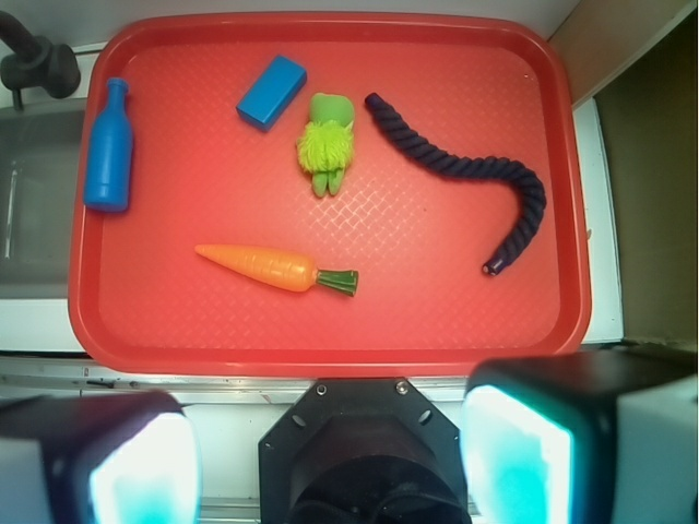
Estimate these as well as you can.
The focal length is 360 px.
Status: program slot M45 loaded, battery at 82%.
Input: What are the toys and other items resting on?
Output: A red plastic tray
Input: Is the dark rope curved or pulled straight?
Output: Curved
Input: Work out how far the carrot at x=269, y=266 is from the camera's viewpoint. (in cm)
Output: 25.8
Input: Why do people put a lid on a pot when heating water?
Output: A lid keeps the heat in, so the water boils faster.
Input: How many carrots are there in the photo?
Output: There is one carrot.
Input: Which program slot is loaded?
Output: M45
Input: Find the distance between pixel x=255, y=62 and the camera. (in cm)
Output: 29.6
